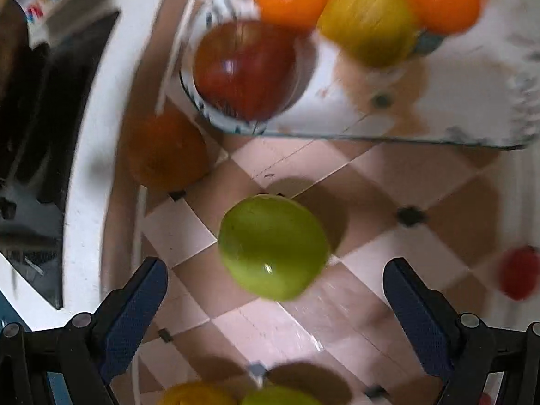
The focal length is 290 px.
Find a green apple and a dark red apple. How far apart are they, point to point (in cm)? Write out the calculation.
Green apple: pixel (275, 247), depth: about 12.9 cm
Dark red apple: pixel (244, 60), depth: about 13.5 cm
Difference across the image: about 9.3 cm
Depth difference = 13.5 - 12.9 = 0.6 cm
Distance = sqrt(difference across the image^2 + depth difference^2) = sqrt(9.3^2 + 0.6^2) = 9.3 cm
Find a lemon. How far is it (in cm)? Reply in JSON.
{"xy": [367, 18], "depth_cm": 12.3}
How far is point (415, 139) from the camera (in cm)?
13.3
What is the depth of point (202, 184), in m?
0.205
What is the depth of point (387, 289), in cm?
10.2
